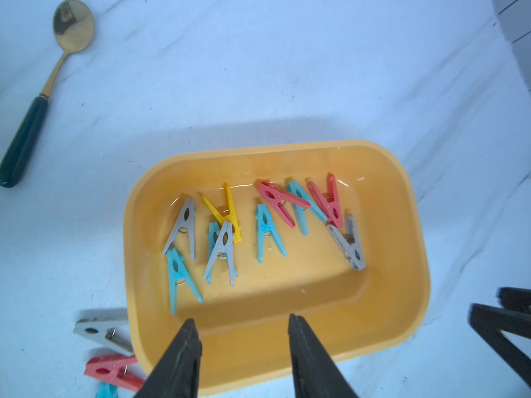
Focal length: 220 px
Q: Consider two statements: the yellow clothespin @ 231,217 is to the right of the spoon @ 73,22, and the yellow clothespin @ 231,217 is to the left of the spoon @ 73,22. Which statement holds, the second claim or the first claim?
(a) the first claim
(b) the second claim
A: a
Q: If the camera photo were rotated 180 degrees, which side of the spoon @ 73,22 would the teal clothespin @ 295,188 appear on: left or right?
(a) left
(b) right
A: a
